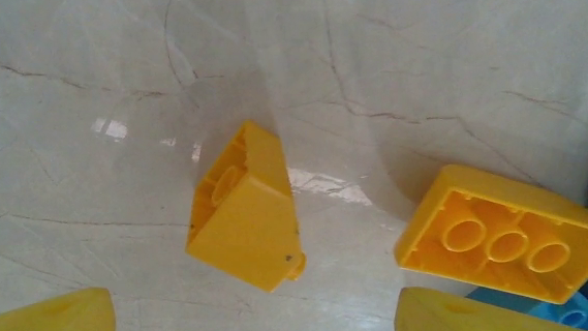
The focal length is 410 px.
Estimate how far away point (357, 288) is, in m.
0.161
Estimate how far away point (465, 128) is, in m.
0.129
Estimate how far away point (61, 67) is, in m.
0.115
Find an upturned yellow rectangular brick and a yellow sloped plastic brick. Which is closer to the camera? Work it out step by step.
Upturned yellow rectangular brick: pixel (496, 234), depth ≈ 12.2 cm
Yellow sloped plastic brick: pixel (242, 206), depth ≈ 10.2 cm
Compare the depths: 10.2 < 12.2
Closer to the camera: yellow sloped plastic brick
